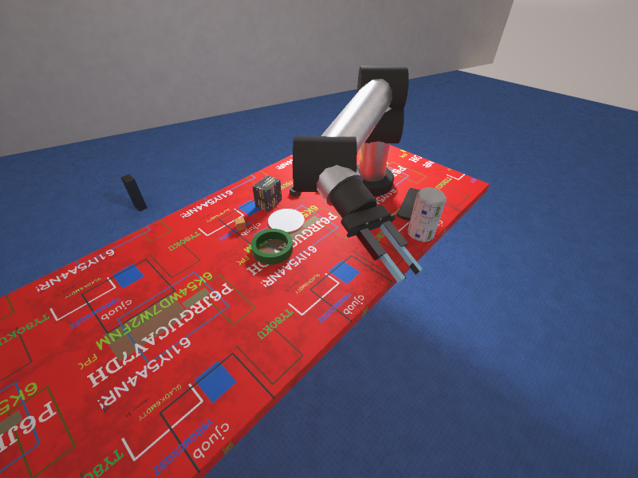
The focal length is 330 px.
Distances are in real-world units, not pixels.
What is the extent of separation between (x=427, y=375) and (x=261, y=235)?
1.105 meters

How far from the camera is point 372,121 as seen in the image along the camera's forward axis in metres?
0.697

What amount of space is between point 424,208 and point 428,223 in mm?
44

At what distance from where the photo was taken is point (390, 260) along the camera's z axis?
0.521 meters

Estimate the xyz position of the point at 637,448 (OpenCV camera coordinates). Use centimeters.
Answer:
(122.4, 80.7, 126.0)

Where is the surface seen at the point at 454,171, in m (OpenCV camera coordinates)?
(0.437, -0.216, 1.054)

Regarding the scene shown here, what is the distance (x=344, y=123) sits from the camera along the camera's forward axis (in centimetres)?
64.2

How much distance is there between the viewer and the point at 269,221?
0.861 meters

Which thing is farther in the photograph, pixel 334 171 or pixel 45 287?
pixel 45 287

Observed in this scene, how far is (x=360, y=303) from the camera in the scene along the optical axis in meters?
0.677

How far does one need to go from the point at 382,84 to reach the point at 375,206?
362 mm

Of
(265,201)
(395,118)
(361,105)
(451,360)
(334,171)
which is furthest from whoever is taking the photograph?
(451,360)

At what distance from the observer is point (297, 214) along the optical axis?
2.899ft

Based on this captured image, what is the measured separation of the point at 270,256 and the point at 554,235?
7.127 feet

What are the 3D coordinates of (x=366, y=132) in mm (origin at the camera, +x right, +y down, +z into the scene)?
(98, -220, 679)

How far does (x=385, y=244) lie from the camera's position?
805 millimetres

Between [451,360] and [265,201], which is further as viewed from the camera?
[451,360]

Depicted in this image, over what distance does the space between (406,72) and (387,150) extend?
7.69 inches

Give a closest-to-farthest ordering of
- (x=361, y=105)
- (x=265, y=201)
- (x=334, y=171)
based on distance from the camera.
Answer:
(x=334, y=171)
(x=361, y=105)
(x=265, y=201)

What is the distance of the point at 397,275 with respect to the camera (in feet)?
1.671

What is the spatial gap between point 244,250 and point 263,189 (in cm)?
17.6

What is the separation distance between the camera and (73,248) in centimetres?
204.3

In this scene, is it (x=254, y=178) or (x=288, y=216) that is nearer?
(x=288, y=216)
